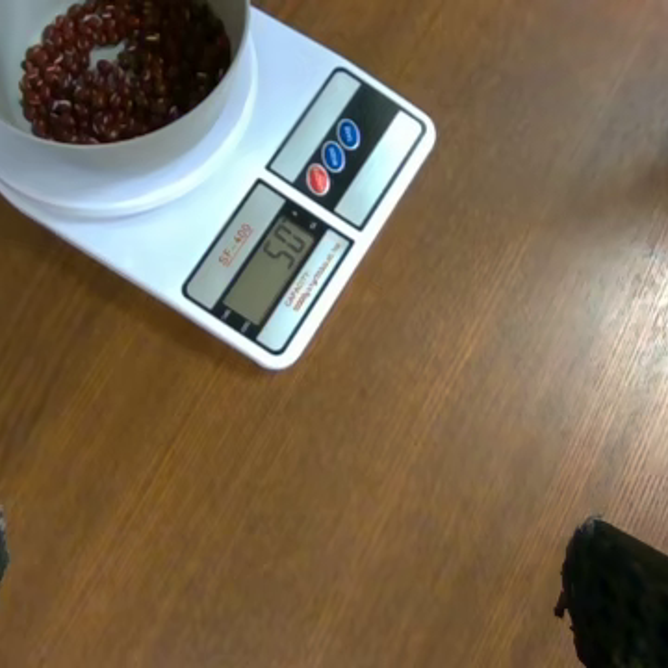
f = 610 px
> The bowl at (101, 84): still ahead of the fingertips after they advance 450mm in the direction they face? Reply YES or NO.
NO
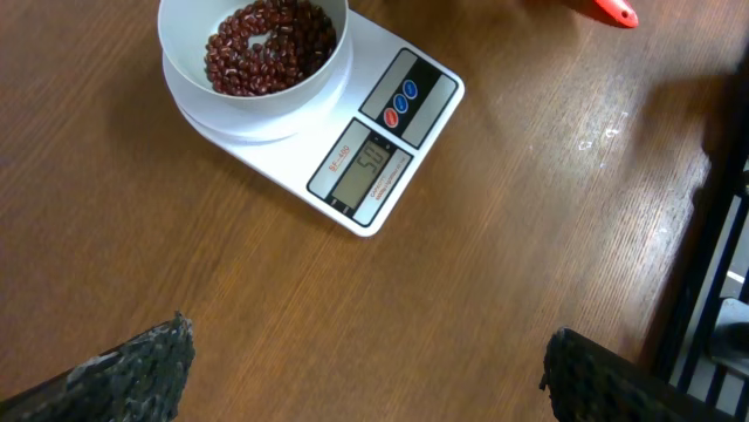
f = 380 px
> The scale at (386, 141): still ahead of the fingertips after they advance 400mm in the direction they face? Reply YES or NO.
NO
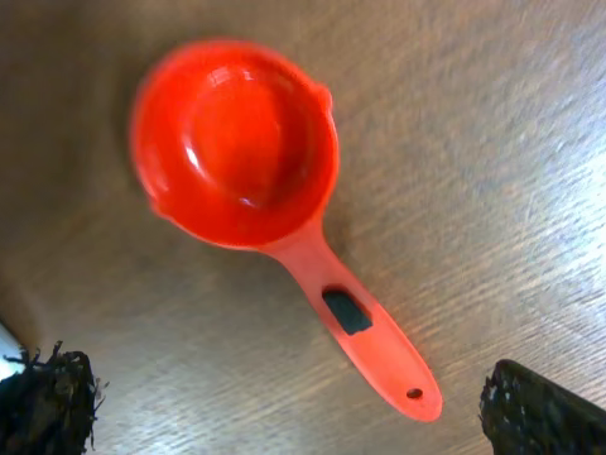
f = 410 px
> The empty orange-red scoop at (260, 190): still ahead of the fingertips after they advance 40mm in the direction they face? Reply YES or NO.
YES
